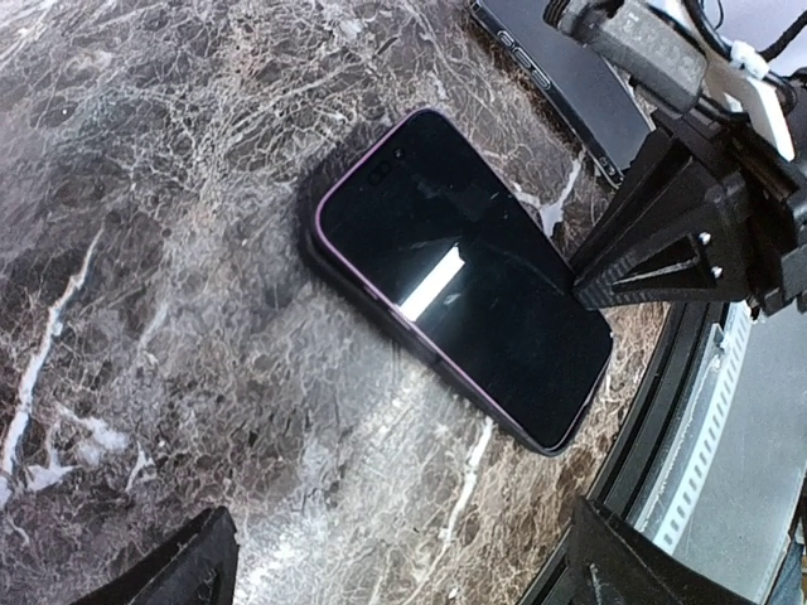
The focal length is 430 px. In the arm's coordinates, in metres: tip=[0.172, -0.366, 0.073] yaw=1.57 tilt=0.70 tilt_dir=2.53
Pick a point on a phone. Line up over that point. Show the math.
Phone: at (421, 236)
Where the gripper would land: (329, 476)
Error right in the picture ≈ 0.029 m
Error up in the picture ≈ 0.085 m
Picture right, in the arm's axes = (cos(yaw), sin(yaw)) = (cos(1.57), sin(1.57)) = (0.001, 1.000)
Picture up, in the arm's axes = (-sin(yaw), cos(yaw)) = (-1.000, 0.001)
Move = error right * picture right + error up * picture up = 0.029 * (0.001, 1.000) + 0.085 * (-1.000, 0.001) = (-0.085, 0.029) m
Target = tip + move = (0.172, -0.366) + (-0.085, 0.029) = (0.087, -0.337) m
Distance to move = sqrt((-0.085)^2 + 0.029^2) = 0.090 m
Lined up before the move (within 0.02 m)? 0.090 >= 0.02, so no
